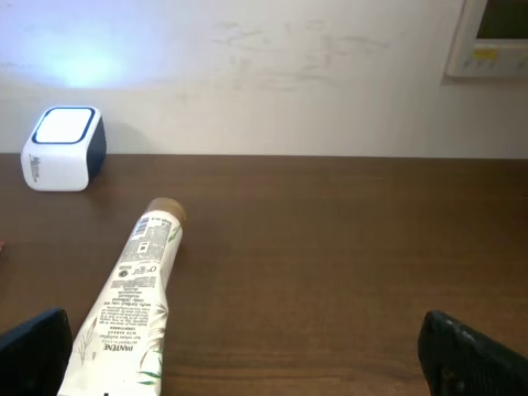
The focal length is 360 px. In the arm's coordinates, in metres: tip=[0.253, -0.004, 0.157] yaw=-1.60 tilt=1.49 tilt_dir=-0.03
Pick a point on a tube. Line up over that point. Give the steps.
Tube: at (116, 362)
Going straight down, the gripper lands: below the image
Offset right in the image ~ -0.087 m
Offset up in the image ~ 0.093 m
Image right, in the arm's axes = (cos(yaw), sin(yaw)) = (cos(-1.60), sin(-1.60)) = (-0.029, -1.000)
Image up, in the arm's axes = (-sin(yaw), cos(yaw)) = (1.000, -0.029)
Move = offset right * image right + offset up * image up = -0.087 * (-0.029, -1.000) + 0.093 * (1.000, -0.029) = (0.096, 0.084) m
Target = tip + move = (0.253, -0.004) + (0.096, 0.084) = (0.349, 0.080) m
Length of the move = sqrt(0.096**2 + 0.084**2) = 0.128 m
Lined up before moving (within 0.02 m)? 0.128 >= 0.02, so no
